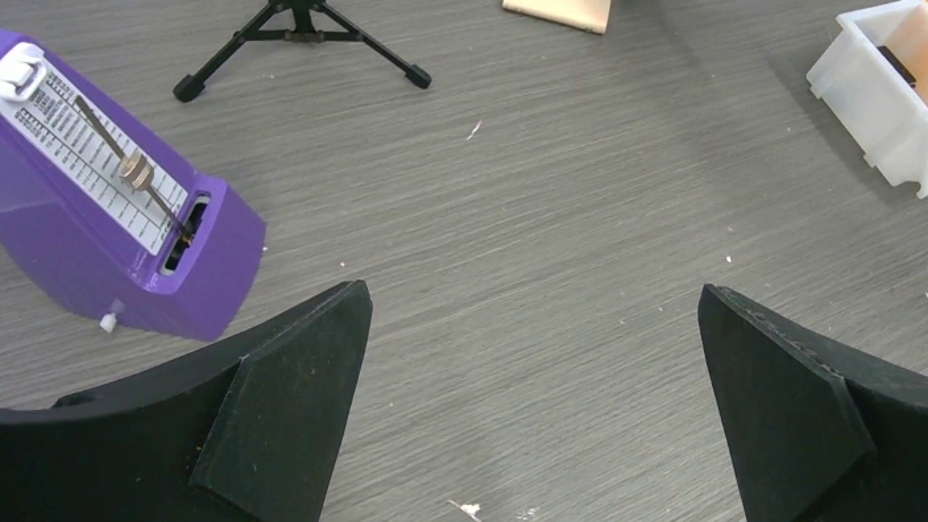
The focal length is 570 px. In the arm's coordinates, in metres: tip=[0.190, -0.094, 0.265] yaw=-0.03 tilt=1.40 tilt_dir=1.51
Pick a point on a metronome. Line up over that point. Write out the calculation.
Metronome: pixel (129, 231)
Spot straight below the gripper: (467, 446)
Error right in the picture ≈ -0.190 m
Error up in the picture ≈ 0.086 m
Picture right, in the arm's axes = (cos(yaw), sin(yaw)) = (cos(-0.03), sin(-0.03)) = (1.000, -0.030)
Picture up, in the arm's axes = (-sin(yaw), cos(yaw)) = (0.030, 1.000)
Move = error right × picture right + error up × picture up = -0.190 × (1.000, -0.030) + 0.086 × (0.030, 1.000) = (-0.187, 0.092) m
Goal = tip + move = (0.190, -0.094) + (-0.187, 0.092) = (0.003, -0.002) m
Length of the move = √((-0.187)² + 0.092²) = 0.208 m
Lined up before moving (within 0.02 m)? 0.208 ≥ 0.02, so no
